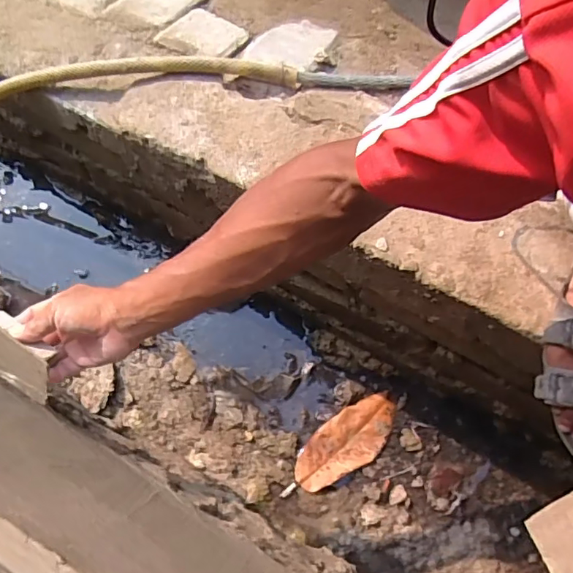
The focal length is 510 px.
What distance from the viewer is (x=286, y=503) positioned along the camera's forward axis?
2.787 ft

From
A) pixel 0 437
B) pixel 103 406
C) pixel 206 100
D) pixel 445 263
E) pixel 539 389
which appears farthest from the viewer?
pixel 103 406

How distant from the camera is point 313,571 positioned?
535 mm

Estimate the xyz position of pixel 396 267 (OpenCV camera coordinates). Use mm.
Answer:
(124, -21, 573)

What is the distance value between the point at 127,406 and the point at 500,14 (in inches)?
32.96

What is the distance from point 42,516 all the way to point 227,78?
22.10 inches

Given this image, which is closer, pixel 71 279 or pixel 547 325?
pixel 547 325

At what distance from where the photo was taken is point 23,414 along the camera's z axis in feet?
1.48

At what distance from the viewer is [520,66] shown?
0.761ft

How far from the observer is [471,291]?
0.56 meters

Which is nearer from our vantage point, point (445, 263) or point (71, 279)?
point (445, 263)

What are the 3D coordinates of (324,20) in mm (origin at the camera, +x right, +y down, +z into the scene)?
(57, -393, 753)

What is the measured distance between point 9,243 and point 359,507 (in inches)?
31.96

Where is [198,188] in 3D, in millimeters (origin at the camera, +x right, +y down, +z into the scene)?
(-118, -130, 681)

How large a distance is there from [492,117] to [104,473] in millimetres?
395

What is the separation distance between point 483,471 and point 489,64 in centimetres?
76.2

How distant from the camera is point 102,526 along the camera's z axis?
1.068ft

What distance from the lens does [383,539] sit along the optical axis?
810mm

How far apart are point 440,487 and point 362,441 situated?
143 millimetres

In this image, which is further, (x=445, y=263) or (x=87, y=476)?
(x=445, y=263)

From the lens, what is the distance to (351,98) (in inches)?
27.06

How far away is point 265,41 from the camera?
72.1 centimetres

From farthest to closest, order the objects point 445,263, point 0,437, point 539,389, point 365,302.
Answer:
point 365,302, point 445,263, point 539,389, point 0,437
